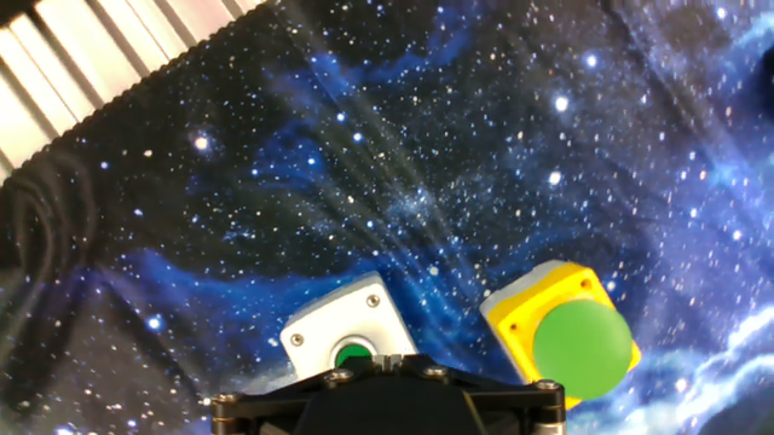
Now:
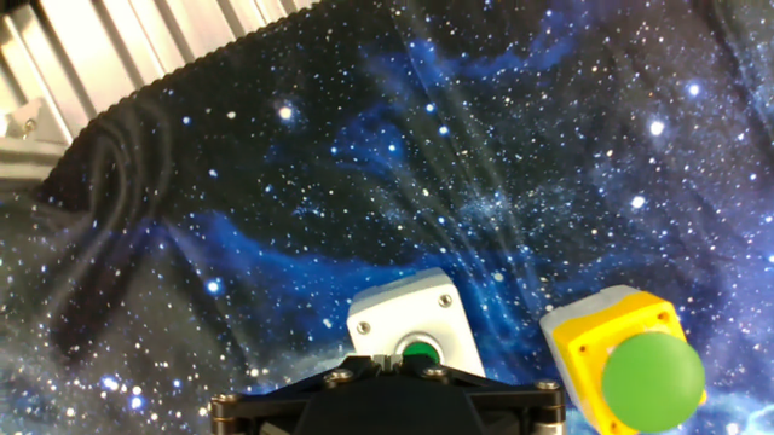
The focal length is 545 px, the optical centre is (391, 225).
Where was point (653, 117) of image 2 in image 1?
[556, 94]
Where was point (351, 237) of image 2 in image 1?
[284, 254]
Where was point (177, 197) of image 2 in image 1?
[106, 241]
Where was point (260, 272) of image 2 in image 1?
[199, 302]
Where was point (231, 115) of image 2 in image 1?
[148, 153]
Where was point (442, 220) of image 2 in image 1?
[370, 224]
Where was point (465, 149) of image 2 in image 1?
[381, 152]
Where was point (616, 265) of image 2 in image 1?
[543, 242]
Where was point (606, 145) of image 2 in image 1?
[516, 128]
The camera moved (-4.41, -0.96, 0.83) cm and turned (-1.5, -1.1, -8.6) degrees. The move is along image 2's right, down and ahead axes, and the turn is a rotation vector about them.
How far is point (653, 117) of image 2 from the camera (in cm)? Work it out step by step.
Same point in image 1: (556, 94)
Lens distortion: small
Without the rotation = (556, 94) rotated by (1.5, 1.1, 8.6) degrees = (588, 105)
Shift in x = 588 - 653 = -65 px
Pixels from centre = 588 - 391 = 197 px
Depth = (focal length * move right - pixels from centre * move ahead) / shift = (545 * (-4.41) - 197 * 0.83) / (-65) = (-2403.45 - 163.51) / (-65) = -2566.96 / (-65) = 39.5 cm
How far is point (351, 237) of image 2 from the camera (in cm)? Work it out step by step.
Same point in image 1: (284, 254)
Lens distortion: small
Without the rotation = (284, 254) rotated by (1.5, 1.1, 8.6) degrees = (293, 224)
Shift in x = 293 - 351 = -58 px
Pixels from centre = 293 - 391 = -98 px
Depth = (focal length * move right - pixels from centre * move ahead) / shift = (545 * (-4.41) - (-98) * 0.83) / (-58) = (-2403.45 - (-81.34)) / (-58) = -2322.11 / (-58) = 40.0 cm
